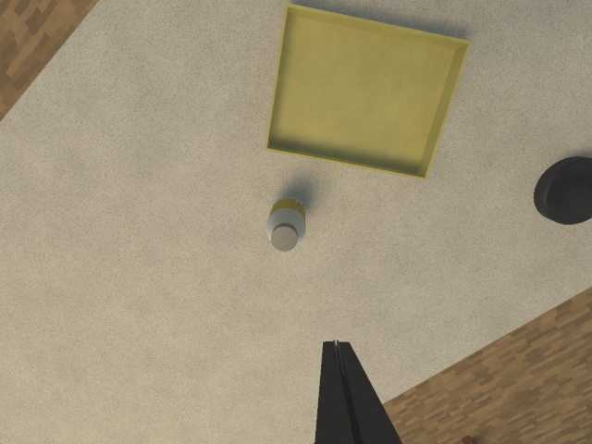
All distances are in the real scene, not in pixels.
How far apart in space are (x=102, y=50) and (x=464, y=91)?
1.480 feet

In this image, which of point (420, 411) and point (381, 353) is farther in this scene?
point (420, 411)

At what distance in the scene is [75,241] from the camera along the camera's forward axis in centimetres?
46.4

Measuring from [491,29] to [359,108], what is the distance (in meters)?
0.173

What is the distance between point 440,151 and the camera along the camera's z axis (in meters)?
0.409

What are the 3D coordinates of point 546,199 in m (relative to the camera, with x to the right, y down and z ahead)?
(0.330, -0.030, 0.407)

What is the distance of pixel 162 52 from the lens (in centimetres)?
37.8

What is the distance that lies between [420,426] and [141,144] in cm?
169.7

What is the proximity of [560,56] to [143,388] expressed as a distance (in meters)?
0.795

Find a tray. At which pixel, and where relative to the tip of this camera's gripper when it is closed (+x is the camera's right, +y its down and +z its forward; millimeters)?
(362, 92), offset (68, -209, 270)

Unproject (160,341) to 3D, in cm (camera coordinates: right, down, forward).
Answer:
(-22.9, 20.3, 52.2)

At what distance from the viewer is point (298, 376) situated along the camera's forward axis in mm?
540

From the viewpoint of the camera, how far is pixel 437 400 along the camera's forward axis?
1.404 metres

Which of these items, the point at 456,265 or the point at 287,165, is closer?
the point at 287,165

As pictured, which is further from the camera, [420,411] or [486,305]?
[420,411]

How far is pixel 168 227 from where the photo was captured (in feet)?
1.487

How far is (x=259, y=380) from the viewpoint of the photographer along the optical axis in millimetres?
545

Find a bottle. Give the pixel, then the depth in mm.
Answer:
(286,223), 351 mm

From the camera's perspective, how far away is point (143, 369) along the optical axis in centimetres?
54.2
